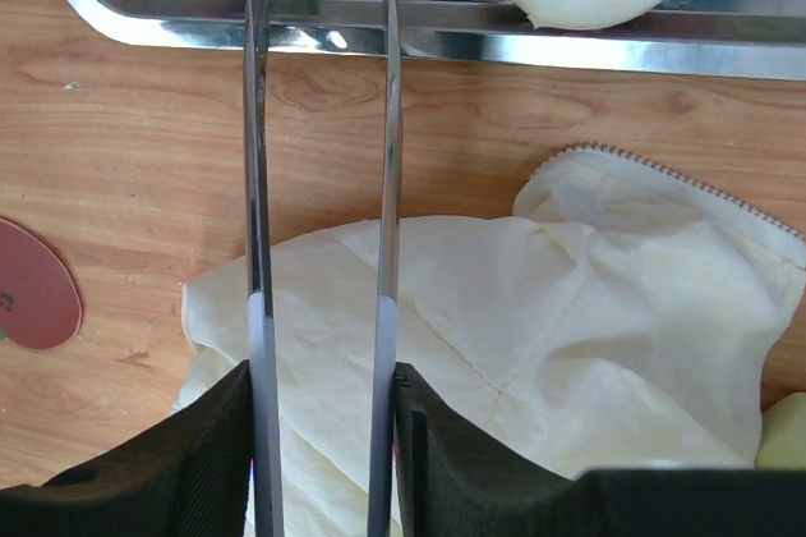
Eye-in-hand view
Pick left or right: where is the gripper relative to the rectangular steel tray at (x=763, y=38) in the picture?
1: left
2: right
1
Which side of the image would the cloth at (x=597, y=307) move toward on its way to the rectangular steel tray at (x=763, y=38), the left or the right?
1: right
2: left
1
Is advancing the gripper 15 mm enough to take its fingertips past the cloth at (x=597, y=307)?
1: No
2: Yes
1
